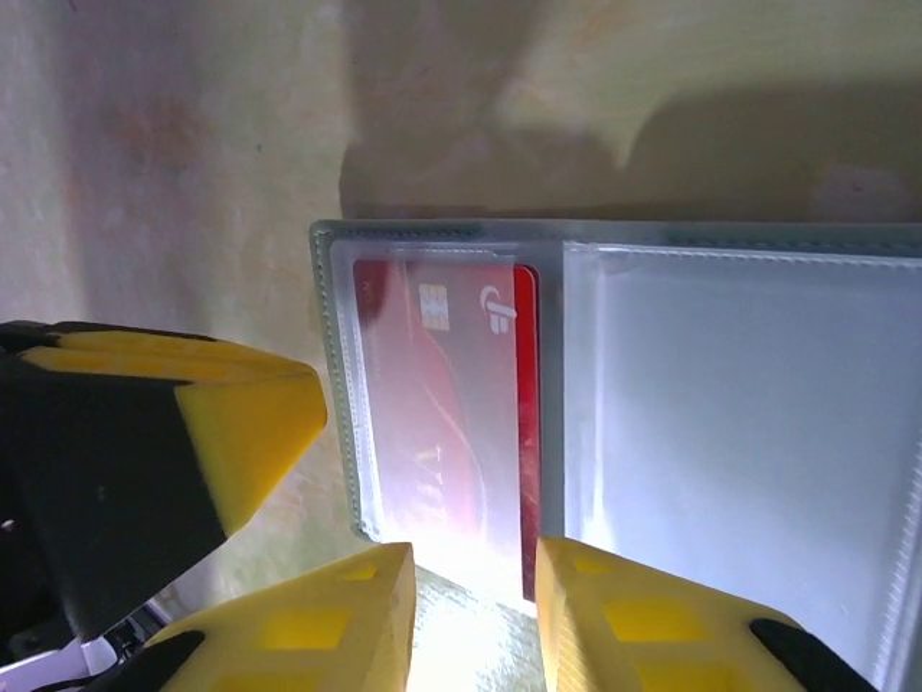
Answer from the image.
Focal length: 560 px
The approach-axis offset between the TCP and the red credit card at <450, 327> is 0.05 m.
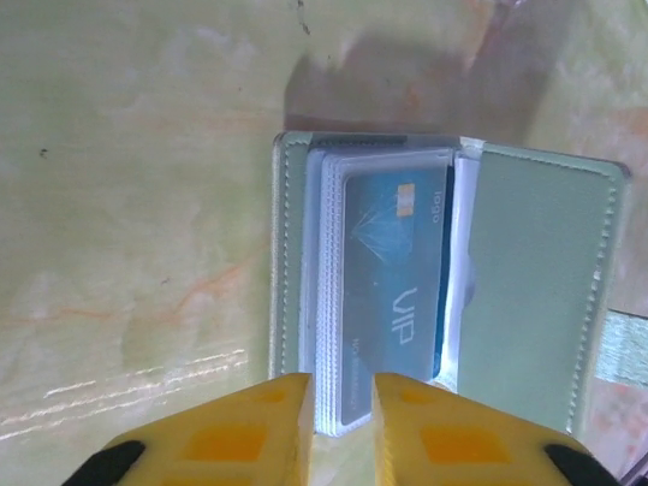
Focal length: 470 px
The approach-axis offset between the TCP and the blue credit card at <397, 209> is 0.07 m.
